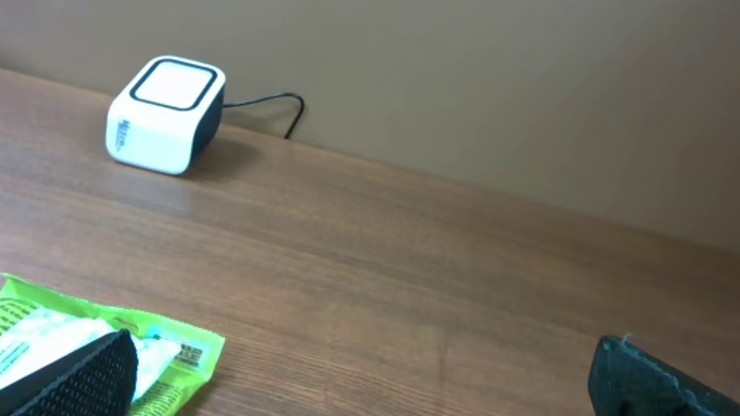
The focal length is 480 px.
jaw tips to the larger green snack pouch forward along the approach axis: 12.8 cm
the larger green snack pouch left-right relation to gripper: left
